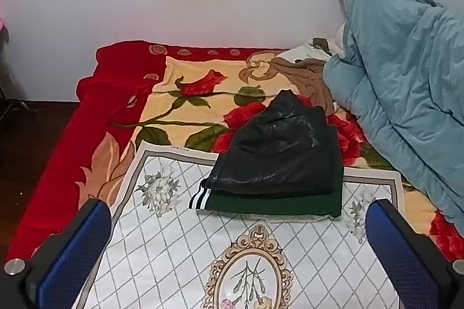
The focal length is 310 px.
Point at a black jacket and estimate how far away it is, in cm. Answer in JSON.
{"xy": [279, 148], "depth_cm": 76.1}
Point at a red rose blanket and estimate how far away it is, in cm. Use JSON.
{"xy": [48, 201], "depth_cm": 83.0}
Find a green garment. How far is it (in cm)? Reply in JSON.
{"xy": [275, 201], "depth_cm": 74.7}
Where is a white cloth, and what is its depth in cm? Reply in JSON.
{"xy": [183, 297], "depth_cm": 65.3}
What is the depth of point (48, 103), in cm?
186.1
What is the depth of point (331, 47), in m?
1.290
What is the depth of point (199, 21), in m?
1.395
